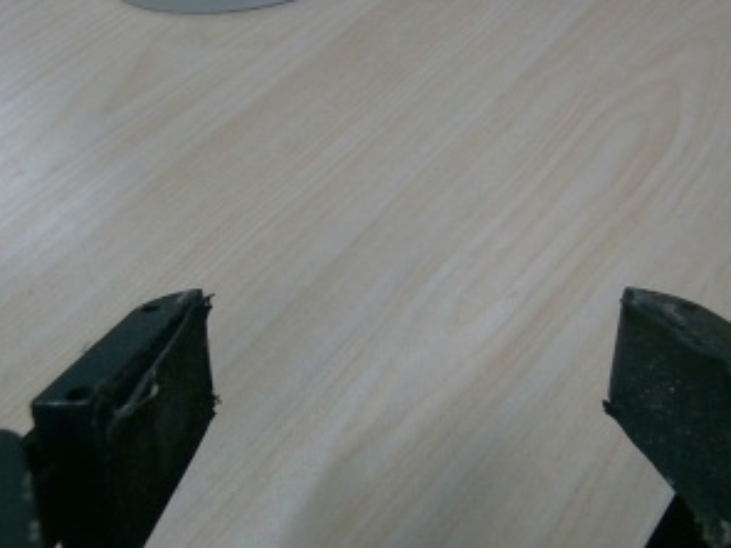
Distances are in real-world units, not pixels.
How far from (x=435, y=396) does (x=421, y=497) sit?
2.6cm

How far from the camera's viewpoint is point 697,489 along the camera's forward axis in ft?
0.25

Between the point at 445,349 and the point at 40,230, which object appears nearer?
the point at 445,349

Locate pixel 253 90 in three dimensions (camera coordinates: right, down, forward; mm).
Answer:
(-47, -77, 224)

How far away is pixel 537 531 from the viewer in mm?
121

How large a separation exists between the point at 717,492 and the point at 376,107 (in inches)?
6.76

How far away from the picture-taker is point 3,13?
0.941ft

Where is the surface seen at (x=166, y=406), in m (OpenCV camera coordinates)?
(-0.029, 0.020, 0.079)

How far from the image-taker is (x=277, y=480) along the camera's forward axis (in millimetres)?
135

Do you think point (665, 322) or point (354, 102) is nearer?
point (665, 322)

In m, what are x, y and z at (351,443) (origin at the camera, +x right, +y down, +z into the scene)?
(-0.004, 0.044, 0.138)

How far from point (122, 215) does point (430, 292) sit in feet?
0.38

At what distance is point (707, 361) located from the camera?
0.07 meters

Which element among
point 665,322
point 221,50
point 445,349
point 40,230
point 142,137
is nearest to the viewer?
point 665,322

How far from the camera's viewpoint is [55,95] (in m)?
0.24

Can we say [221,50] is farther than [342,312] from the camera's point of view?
Yes

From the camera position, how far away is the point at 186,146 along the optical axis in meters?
0.21

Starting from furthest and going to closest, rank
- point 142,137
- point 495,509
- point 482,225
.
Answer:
point 142,137 → point 482,225 → point 495,509

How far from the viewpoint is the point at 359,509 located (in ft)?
0.42

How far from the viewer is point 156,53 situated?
24.8 cm

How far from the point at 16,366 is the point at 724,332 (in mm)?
182

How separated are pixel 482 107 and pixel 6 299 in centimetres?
18.0

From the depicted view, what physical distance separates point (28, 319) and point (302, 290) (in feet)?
0.30
